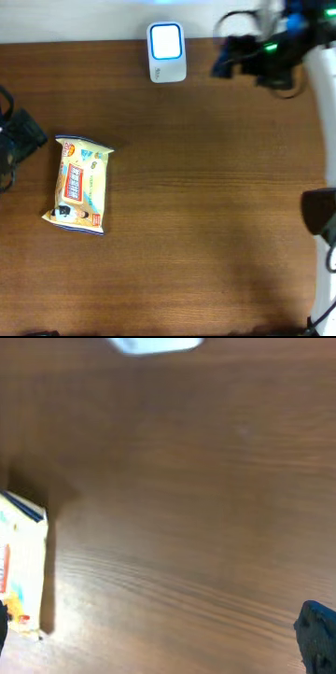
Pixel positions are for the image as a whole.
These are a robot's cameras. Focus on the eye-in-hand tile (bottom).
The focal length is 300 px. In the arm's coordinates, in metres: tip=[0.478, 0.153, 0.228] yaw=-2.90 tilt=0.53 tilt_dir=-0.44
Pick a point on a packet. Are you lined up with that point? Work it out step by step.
Packet: at (7, 555)
Going straight down, the gripper lands at: (246, 518)
Gap right in the picture ~ -0.320 m
Gap up in the picture ~ -0.071 m
Picture right, in the arm's axes = (cos(yaw), sin(yaw)) = (cos(-2.90), sin(-2.90)) = (-0.971, -0.239)
Picture up, in the arm's axes = (-sin(yaw), cos(yaw)) = (0.239, -0.971)
Move = gap right * picture right + gap up * picture up = -0.320 * (-0.971, -0.239) + (-0.071) * (0.239, -0.971) = (0.294, 0.145) m
Goal = tip + move = (0.478, 0.153) + (0.294, 0.145) = (0.772, 0.298) m
Distance to move = sqrt(0.294**2 + 0.145**2) = 0.328 m
Lined up (within 0.02 m)? 0.328 >= 0.02, so no
